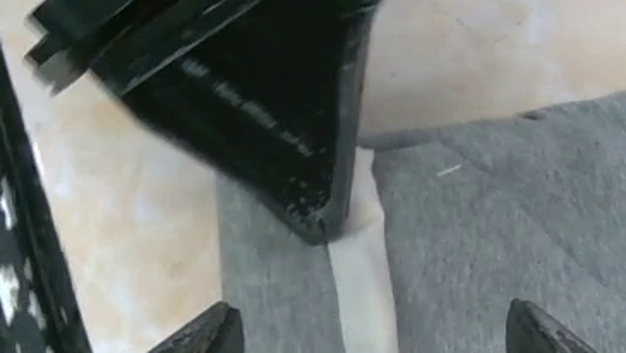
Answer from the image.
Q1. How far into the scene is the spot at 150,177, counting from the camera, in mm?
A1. 253 mm

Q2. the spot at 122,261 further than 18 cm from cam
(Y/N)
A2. Y

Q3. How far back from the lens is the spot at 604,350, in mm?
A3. 237 mm

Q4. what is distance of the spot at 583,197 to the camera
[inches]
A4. 9.6 in

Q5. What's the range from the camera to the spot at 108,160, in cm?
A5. 25.5 cm

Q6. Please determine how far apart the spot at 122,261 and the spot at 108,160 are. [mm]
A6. 35 mm

